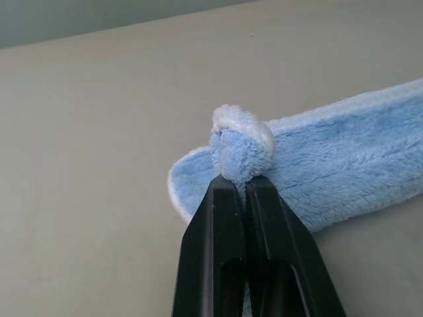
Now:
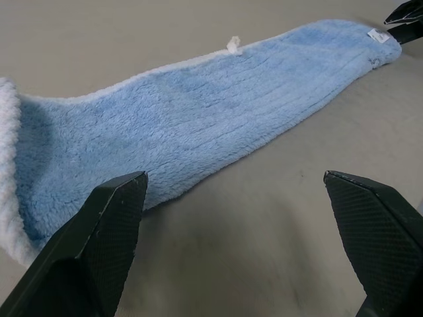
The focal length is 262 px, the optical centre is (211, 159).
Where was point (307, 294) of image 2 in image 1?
out of view
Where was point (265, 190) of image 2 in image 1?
out of view
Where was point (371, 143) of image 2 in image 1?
out of view
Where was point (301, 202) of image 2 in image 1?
out of view
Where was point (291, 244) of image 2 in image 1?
out of view
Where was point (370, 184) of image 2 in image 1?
on the gripper
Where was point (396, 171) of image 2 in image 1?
out of view
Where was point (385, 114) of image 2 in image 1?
out of view
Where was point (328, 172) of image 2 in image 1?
on the gripper
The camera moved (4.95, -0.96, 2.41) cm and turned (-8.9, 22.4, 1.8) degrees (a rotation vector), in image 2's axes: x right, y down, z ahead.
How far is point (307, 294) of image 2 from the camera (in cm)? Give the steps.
In image 1: out of view, so can't triangulate
Depth ≈ 13.5 cm
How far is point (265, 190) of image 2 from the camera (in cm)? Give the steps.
In image 1: out of view, so can't triangulate
Depth ≈ 17.0 cm
